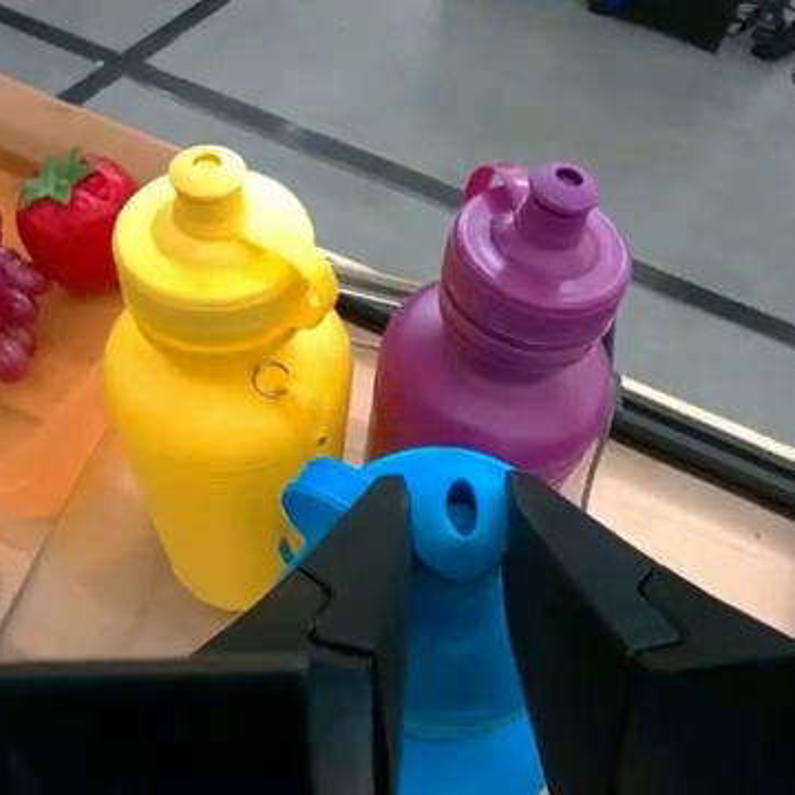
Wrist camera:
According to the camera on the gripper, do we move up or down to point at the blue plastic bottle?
down
